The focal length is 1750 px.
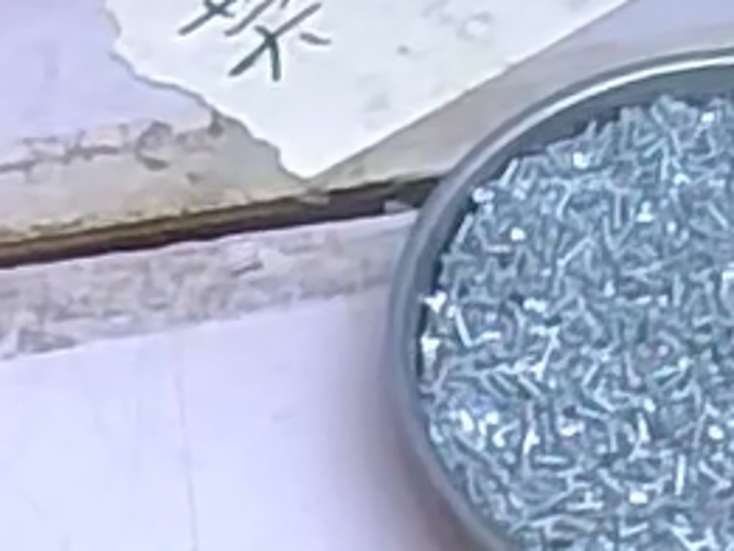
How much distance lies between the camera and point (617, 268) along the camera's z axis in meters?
0.33

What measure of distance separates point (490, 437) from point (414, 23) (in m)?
0.12

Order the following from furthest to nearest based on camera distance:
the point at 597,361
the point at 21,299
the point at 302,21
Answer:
the point at 302,21 → the point at 21,299 → the point at 597,361

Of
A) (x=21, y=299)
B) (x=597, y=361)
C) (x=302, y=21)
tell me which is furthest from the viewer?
(x=302, y=21)

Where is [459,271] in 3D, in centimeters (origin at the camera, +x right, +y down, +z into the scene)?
(1.7, -0.1, 32.4)

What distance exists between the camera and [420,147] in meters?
0.36

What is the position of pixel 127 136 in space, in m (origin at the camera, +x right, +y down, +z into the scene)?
(-0.050, -0.029, 0.374)

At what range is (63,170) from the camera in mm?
370

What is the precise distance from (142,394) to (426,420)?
0.06m

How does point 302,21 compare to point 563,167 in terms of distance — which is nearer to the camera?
point 563,167

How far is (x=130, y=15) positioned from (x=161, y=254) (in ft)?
0.23

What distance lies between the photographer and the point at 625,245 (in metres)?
0.33

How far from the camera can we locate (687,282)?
325 mm

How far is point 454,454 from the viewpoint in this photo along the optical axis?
0.31 meters

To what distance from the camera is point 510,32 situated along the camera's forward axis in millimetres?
385

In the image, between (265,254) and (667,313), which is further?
(265,254)

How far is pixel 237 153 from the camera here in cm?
37.0

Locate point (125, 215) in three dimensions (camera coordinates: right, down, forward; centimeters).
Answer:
(-4.9, -1.2, 36.1)

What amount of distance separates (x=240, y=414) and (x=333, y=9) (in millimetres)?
110

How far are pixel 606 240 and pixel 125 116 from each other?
11.1 centimetres

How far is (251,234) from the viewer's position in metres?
0.36

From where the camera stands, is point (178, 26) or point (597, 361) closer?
point (597, 361)

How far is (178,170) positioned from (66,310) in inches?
1.50
